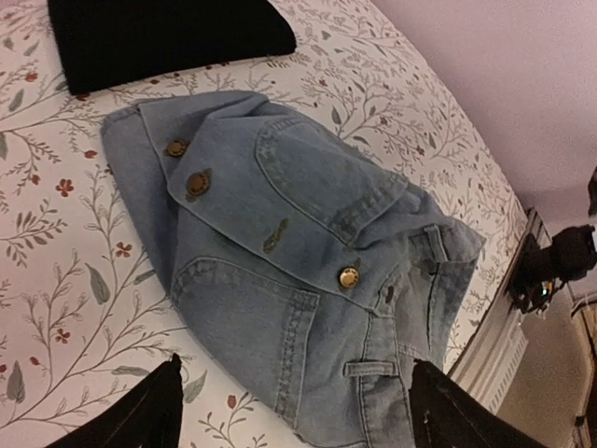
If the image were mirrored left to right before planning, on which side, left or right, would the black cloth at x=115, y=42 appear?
right
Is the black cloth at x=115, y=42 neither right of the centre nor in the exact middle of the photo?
yes
